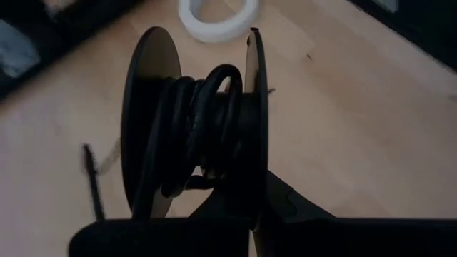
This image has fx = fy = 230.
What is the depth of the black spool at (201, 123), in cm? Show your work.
Actual span ≈ 4.8 cm
Edge pixels: (121, 123), (267, 123)
Span in pixels = 267 − 121 = 146 px
Depth = focal length × actual span / span in pixels = 230 × 4.8 / 146 = 7.6 cm
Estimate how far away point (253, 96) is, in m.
0.085
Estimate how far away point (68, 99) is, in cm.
33.7
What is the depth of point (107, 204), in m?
0.272
